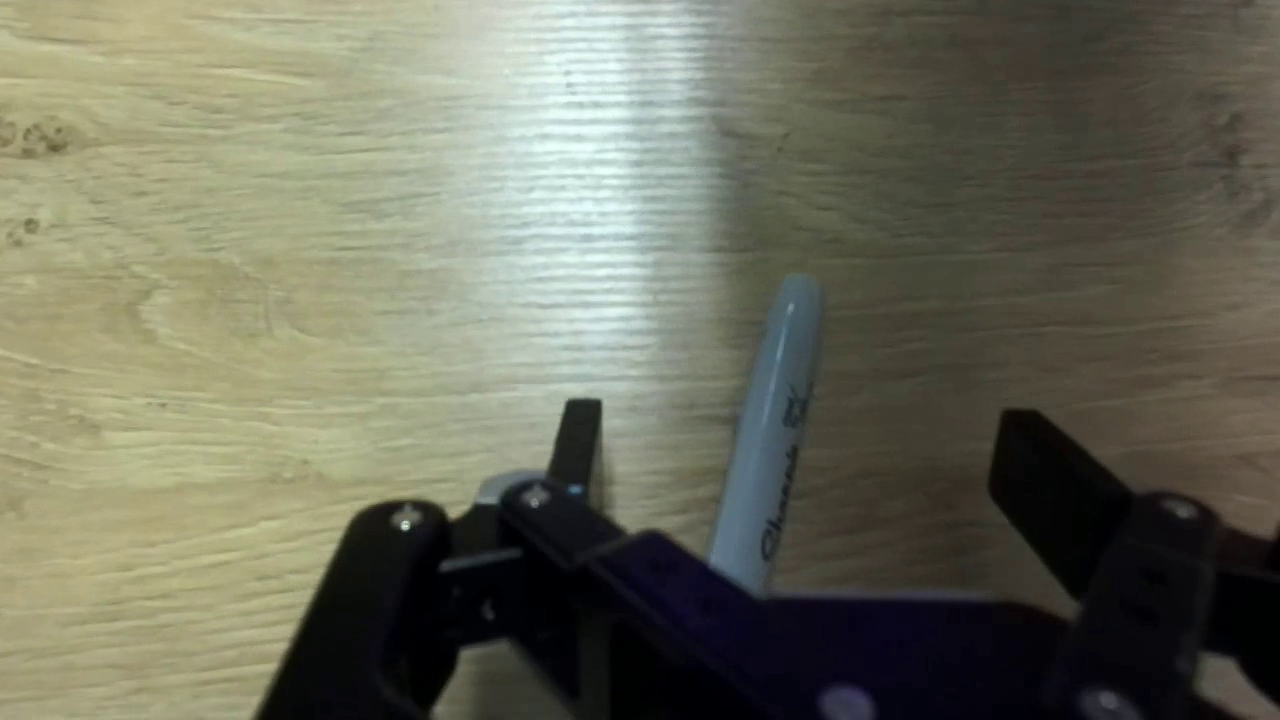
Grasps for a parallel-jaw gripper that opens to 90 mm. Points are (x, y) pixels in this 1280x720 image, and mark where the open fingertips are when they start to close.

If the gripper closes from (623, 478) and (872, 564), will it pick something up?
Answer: Yes

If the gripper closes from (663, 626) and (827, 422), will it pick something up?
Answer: No

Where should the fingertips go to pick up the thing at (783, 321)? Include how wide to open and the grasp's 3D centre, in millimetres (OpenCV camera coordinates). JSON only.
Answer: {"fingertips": [[652, 446], [857, 526]], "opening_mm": 55, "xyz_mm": [27, 31, 183]}

